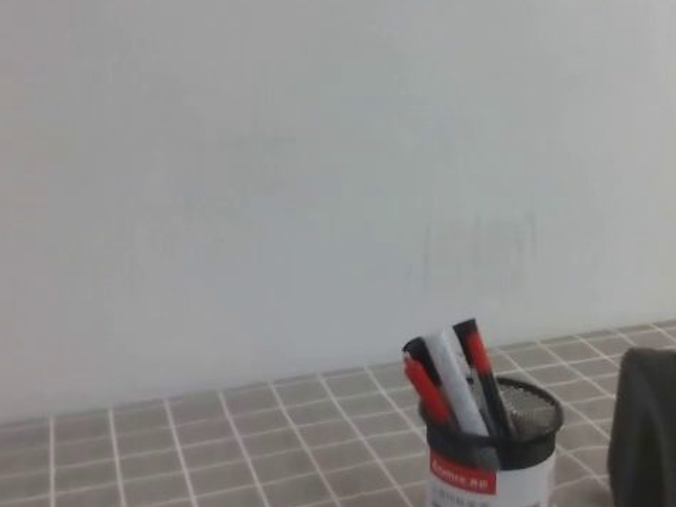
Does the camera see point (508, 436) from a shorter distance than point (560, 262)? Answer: yes
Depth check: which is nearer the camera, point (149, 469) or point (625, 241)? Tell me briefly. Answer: Between point (149, 469) and point (625, 241), the one that comes first in depth is point (149, 469).
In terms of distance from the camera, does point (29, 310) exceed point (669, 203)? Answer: no
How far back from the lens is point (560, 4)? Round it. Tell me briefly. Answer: Seen from the camera, point (560, 4) lies at a depth of 81 cm.
